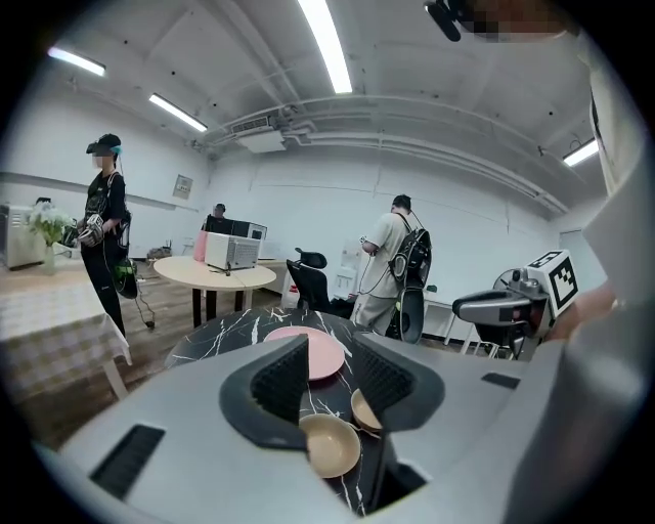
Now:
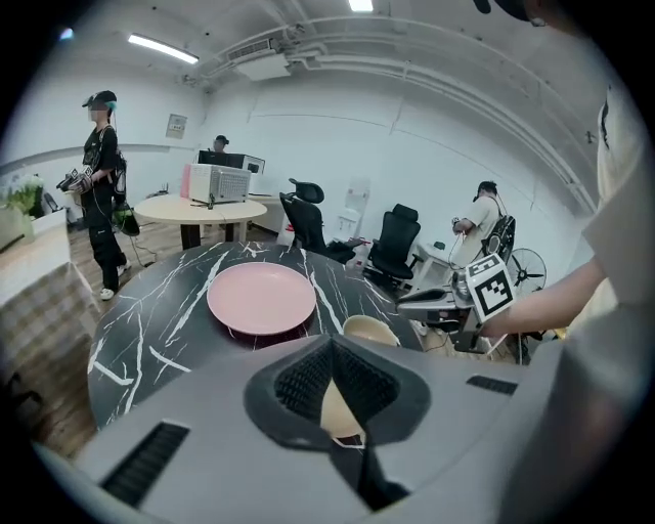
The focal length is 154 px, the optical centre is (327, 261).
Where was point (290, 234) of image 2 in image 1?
[294, 295]
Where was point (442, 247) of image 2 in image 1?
[434, 289]
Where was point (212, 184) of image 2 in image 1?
[229, 253]
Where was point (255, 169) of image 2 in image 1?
[258, 235]
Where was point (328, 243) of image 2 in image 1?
[331, 301]
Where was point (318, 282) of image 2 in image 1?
[339, 339]
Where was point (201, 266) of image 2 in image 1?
[242, 331]
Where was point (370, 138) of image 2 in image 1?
[357, 204]
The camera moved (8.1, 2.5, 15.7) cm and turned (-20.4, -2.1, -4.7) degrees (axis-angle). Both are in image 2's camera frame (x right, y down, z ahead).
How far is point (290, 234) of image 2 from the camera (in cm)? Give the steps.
Match in image 1: (294, 295)
Lens distortion: small
Corrected for the turn = (294, 295) rotated by (20.4, 2.1, 4.7) degrees = (300, 237)
Disparity in x = 300 - 290 = 10 px
Pixels from centre = 300 - 327 = -27 px
Depth = (focal length × move right - pixels from centre × move ahead) / disparity = (154 × 8.1 - (-27) × 15.7) / 10 = (1247.4 - (-423.9)) / 10 = 1671.3 / 10 = 167.1 cm
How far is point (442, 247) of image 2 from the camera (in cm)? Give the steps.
Match in image 1: (434, 289)
Lens distortion: too large to triangulate
Depth by eye ≈ 167.8 cm
